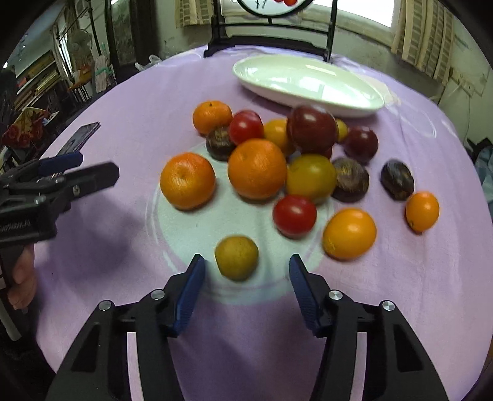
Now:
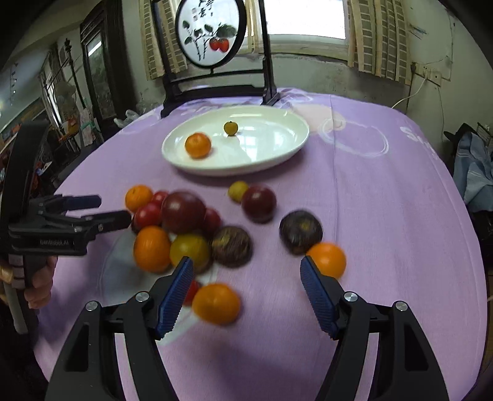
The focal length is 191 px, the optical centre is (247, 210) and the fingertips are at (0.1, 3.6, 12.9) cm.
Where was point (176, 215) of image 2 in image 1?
[313, 126]
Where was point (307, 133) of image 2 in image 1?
[381, 98]
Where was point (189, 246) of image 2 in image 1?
[322, 168]
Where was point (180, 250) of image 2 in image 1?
[310, 171]
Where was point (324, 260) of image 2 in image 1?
[427, 206]
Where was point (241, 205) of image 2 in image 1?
[345, 142]
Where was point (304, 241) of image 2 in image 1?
[407, 186]
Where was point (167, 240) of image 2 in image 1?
[285, 160]
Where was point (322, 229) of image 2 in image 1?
[413, 182]
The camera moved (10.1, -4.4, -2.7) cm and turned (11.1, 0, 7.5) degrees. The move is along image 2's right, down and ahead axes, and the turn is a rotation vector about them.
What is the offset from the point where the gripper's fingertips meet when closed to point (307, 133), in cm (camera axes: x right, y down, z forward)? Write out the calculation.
In image 1: (381, 98)
Lens distortion: too large to triangulate
Estimated depth ≈ 27.5 cm
Right of the camera ≈ 9.5 cm
Down from the camera ≈ -12.3 cm
From the fingertips = (right, down, depth) − fingertips = (9.5, -12.3, 27.5) − (0.1, 3.6, 12.9) = (9.4, -15.9, 14.6) cm
Between the fingers? no
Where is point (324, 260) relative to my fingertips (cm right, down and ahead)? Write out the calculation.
In image 1: (427, 206)
Lens distortion: too large to triangulate
Estimated depth ≈ 13.8 cm
Right of the camera ≈ 6.1 cm
Down from the camera ≈ 4.0 cm
From the fingertips = (right, down, depth) − fingertips = (6.1, 4.0, 13.8) − (0.1, 3.6, 12.9) = (6.0, 0.4, 0.9) cm
Between the fingers? no
